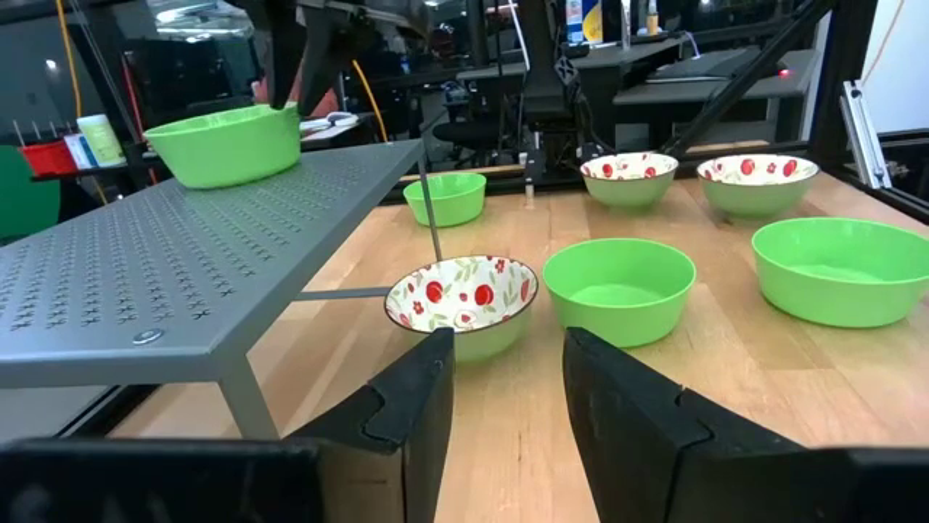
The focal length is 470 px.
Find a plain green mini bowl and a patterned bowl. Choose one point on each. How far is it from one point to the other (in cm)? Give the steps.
Plain green mini bowl: at (227, 147), depth: about 34.7 cm
Patterned bowl: at (469, 292), depth: about 42.7 cm
Gap across the image: about 21.2 cm
Depth gap = 42.7 - 34.7 = 8.0 cm
Distance = sqrt(gap across the image^2 + depth gap^2) = sqrt(21.2^2 + 8.0^2) = 22.7 cm
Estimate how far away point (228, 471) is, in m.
0.035
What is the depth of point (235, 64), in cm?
278.4
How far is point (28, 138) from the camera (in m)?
2.154
